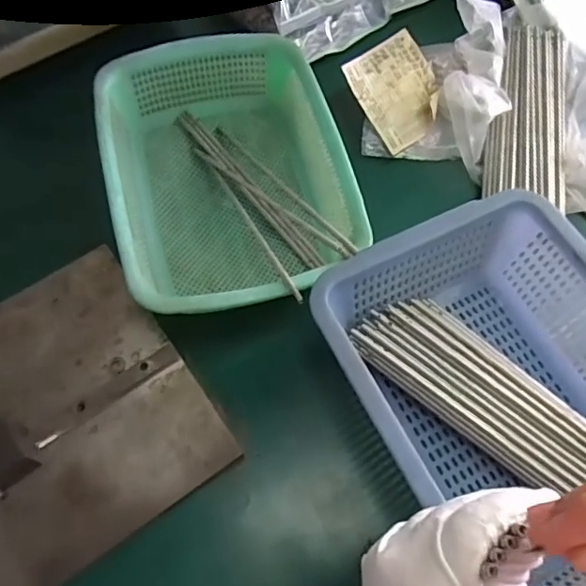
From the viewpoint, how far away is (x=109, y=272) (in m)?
0.517

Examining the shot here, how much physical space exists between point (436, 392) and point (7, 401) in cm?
36.2

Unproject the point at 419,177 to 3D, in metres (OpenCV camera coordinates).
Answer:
(0.138, -0.127, 0.608)

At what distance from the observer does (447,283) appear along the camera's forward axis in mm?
529

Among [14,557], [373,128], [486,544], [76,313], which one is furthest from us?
[373,128]

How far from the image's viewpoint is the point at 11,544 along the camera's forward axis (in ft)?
1.400

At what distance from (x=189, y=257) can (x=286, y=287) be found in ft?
0.440

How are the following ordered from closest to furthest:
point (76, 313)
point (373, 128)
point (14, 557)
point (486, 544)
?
point (486, 544), point (14, 557), point (76, 313), point (373, 128)

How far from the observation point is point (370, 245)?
48.7cm

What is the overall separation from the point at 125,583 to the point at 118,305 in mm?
228

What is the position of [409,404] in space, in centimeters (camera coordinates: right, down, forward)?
(10.3, 9.8, 48.8)

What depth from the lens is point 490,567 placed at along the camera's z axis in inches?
8.57

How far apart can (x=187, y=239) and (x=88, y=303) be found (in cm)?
11.7

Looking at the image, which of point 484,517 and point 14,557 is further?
point 14,557

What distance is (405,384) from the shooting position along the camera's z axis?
1.558 feet

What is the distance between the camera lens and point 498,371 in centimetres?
47.3

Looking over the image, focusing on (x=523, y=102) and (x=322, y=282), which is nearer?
(x=322, y=282)

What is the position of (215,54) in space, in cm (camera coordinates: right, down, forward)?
(-8.0, -24.6, 57.4)

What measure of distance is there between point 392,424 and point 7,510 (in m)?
0.306

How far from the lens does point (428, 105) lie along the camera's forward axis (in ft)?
1.955

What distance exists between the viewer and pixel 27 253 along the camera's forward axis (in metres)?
0.801

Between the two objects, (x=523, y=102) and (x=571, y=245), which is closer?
(x=571, y=245)

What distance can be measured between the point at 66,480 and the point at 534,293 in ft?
1.419
